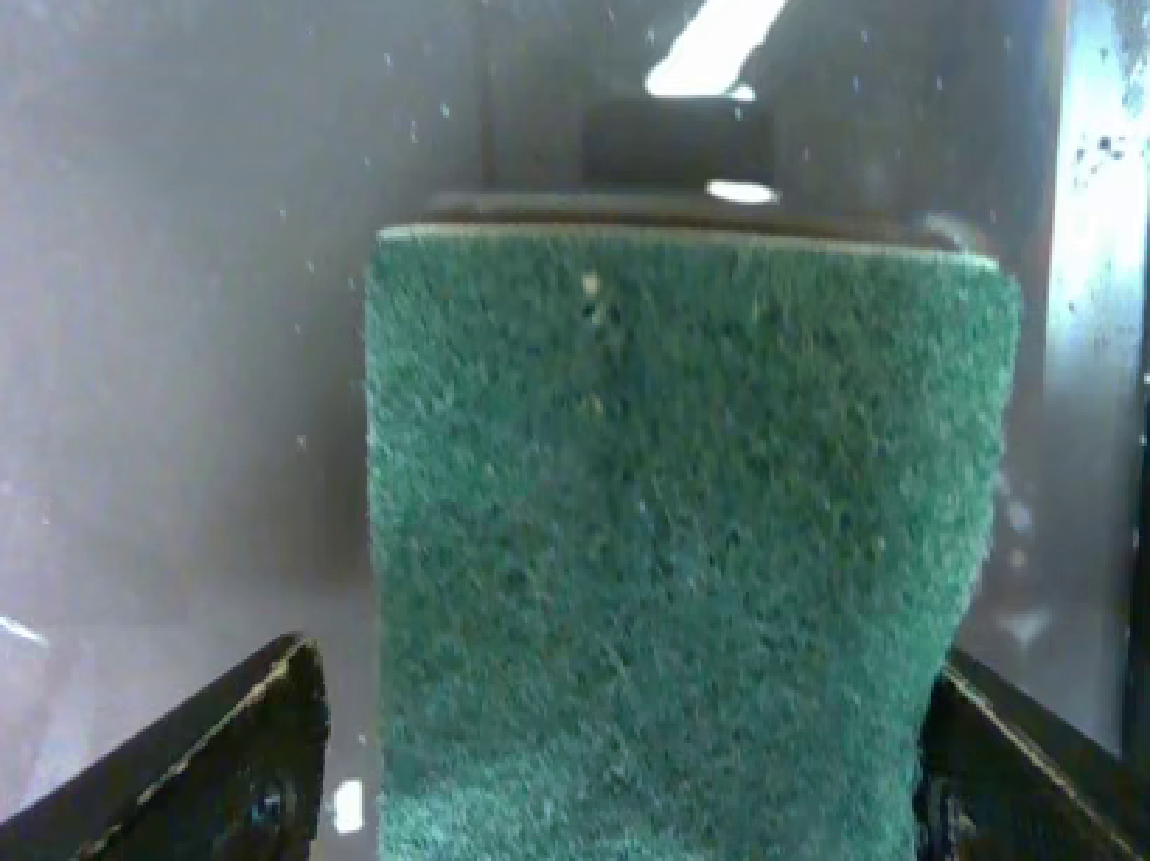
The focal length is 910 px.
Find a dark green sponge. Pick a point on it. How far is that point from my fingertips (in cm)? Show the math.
Where the fingertips would meet: pixel (607, 686), depth: about 9.5 cm
Dark green sponge: pixel (688, 410), depth: about 7.6 cm
Forward = object depth - fingertip depth = 7.6 - 9.5 = -1.9 cm
Right of the fingertips: about 0.7 cm
Down from the fingertips: about -3.0 cm
Straight-line distance = sqrt(forward^2 + right^2 + down^2) = sqrt((-1.9)^2 + 0.7^2 + (-3.0)^2) = 3.6 cm
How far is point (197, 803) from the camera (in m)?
0.068
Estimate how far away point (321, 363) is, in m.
0.107
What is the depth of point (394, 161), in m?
0.102
